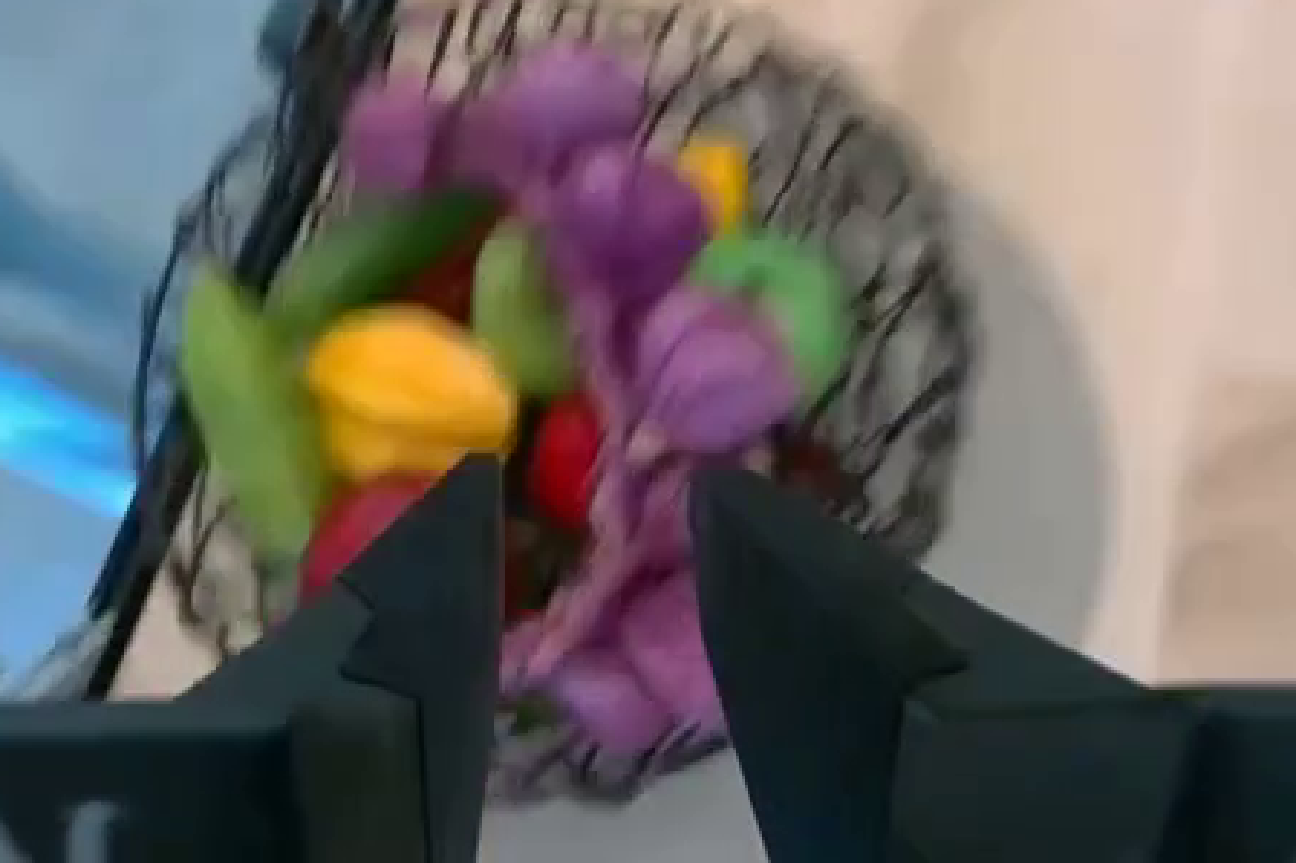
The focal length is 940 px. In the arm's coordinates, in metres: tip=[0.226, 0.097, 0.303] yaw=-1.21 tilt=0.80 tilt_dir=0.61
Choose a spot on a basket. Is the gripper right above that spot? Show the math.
Basket: pixel (806, 114)
Where the gripper would land: (720, 677)
Offset right in the image ≈ 0.065 m
Offset up in the image ≈ 0.265 m
Image right, in the arm's axes = (cos(yaw), sin(yaw)) = (cos(-1.21), sin(-1.21)) = (0.353, -0.936)
Image up, in the arm's axes = (-sin(yaw), cos(yaw)) = (0.936, 0.353)
Move = offset right × image right + offset up × image up = 0.065 × (0.353, -0.936) + 0.265 × (0.936, 0.353) = (0.271, 0.033) m
Target = tip + move = (0.226, 0.097) + (0.271, 0.033) = (0.497, 0.130) m
Distance to move = √(0.271² + 0.033²) = 0.273 m
Lined up (within 0.02 m)? 0.273 ≥ 0.02, so no
